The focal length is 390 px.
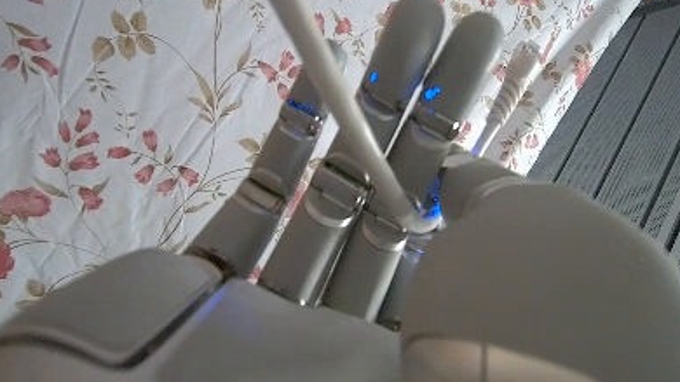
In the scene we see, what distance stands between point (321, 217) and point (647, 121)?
74.05 inches

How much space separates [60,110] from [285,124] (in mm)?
421

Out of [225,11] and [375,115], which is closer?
[375,115]

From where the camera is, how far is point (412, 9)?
0.108m

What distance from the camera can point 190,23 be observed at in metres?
0.484

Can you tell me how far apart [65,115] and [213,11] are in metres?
0.198

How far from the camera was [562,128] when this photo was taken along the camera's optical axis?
183.1 cm

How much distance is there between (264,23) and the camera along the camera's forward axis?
20.47 inches

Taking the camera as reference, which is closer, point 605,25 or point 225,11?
point 225,11

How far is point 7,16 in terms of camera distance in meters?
0.412

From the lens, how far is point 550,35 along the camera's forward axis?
0.748 meters

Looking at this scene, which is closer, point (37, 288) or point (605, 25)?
point (37, 288)

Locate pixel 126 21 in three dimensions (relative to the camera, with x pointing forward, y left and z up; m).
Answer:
(0.456, 0.236, 0.171)

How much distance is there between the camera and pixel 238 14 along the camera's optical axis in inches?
19.91

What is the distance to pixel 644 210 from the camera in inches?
50.65

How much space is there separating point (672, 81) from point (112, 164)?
1.989 m

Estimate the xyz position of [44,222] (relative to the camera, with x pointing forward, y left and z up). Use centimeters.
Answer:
(43.5, 31.9, -3.3)
